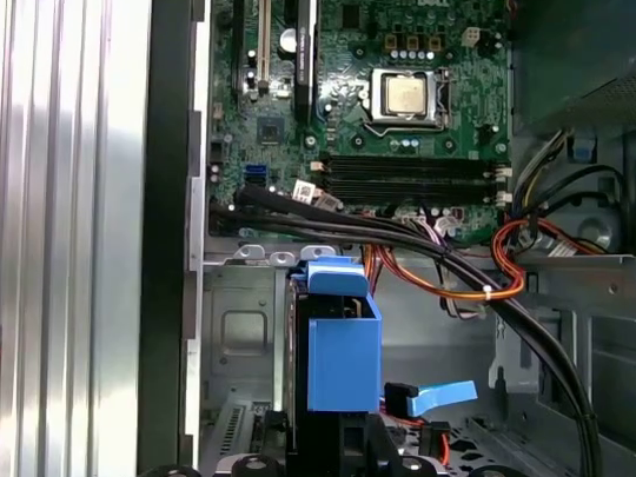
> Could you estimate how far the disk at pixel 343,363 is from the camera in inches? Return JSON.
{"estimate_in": 4.7}
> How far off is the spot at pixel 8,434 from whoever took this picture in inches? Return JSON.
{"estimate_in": 14.3}
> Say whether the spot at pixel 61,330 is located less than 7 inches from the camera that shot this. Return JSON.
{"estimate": false}
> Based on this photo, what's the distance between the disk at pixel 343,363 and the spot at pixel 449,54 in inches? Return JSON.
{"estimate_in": 13.5}
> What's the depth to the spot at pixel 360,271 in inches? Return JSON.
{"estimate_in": 5.1}
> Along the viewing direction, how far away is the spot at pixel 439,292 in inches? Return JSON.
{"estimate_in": 11.9}
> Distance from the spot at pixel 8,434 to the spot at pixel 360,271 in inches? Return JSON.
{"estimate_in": 15.1}
